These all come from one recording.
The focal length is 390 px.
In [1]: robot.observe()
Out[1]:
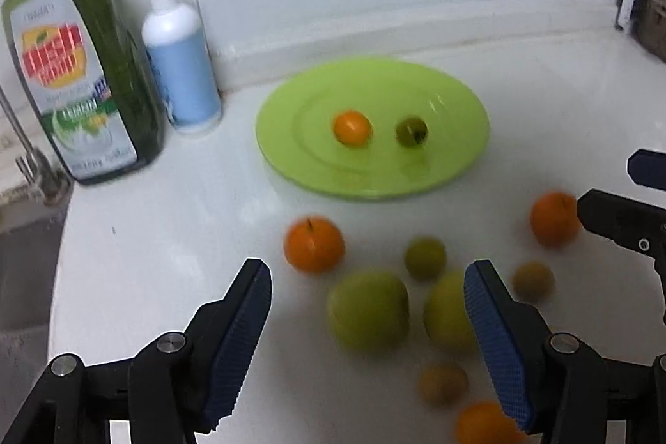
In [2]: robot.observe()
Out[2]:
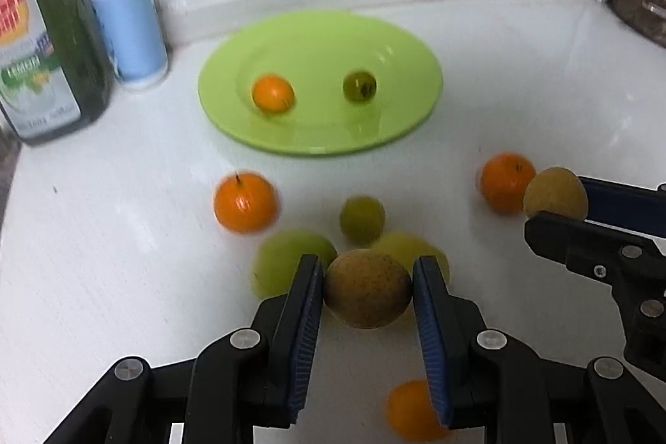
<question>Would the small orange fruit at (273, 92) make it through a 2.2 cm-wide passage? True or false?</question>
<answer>false</answer>
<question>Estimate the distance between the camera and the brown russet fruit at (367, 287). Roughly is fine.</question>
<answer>about 11 cm</answer>
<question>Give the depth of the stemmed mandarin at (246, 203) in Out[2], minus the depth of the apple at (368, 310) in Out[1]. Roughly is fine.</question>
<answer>3 cm</answer>
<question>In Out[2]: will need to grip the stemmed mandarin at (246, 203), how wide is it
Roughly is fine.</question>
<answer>about 4 cm</answer>
